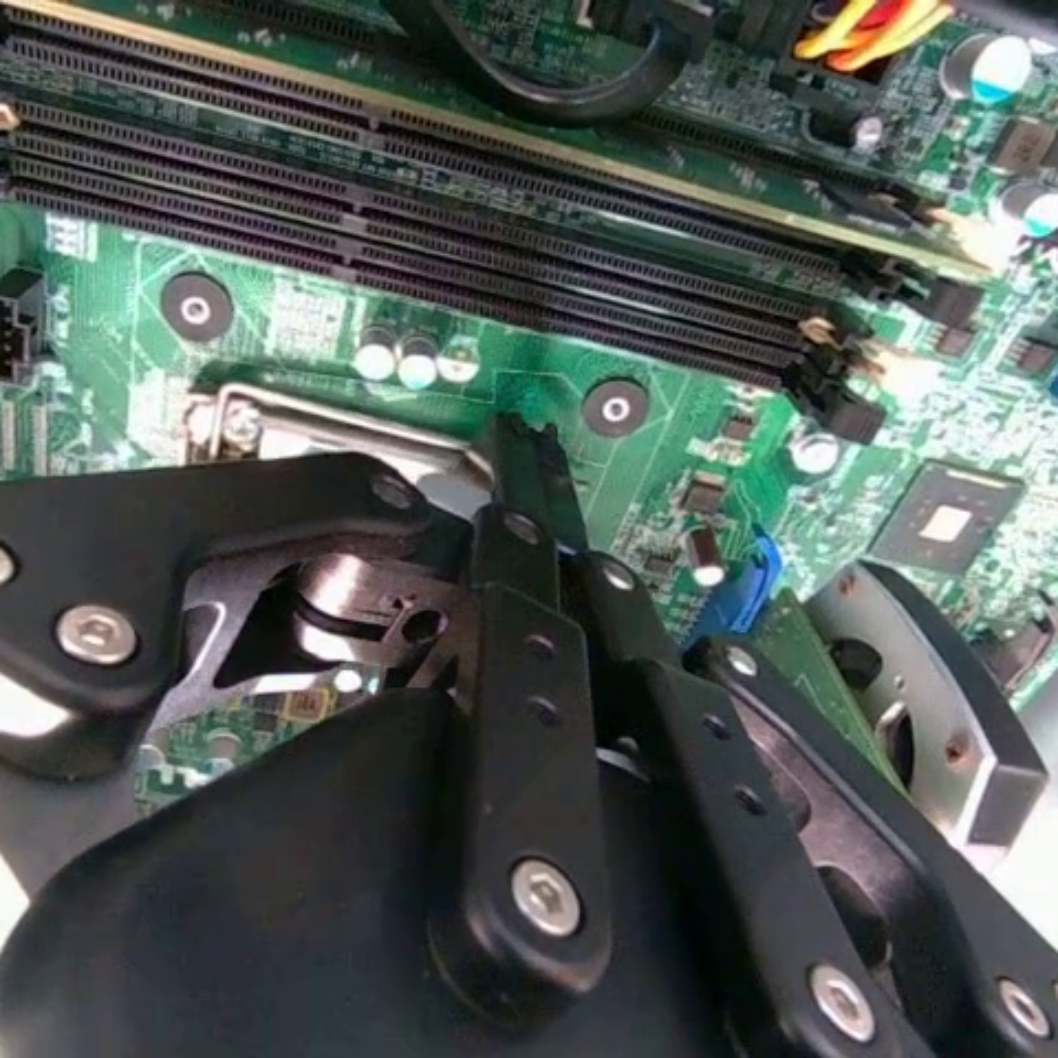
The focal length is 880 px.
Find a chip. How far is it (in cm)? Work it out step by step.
Location: (948, 512)
Endpoints: (915, 566), (977, 473)
Span in the image = √((977 − 915)² + (566 − 473)²) = 112 px
Real span ≈ 2.2 cm
Depth = focal length × real span / span in the image = 880 × 2.2 / 112 = 17.3 cm
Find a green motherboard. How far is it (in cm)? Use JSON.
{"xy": [263, 148], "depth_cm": 13.3}
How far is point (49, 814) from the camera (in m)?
0.068
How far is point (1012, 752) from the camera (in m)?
0.116
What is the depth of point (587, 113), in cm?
9.8
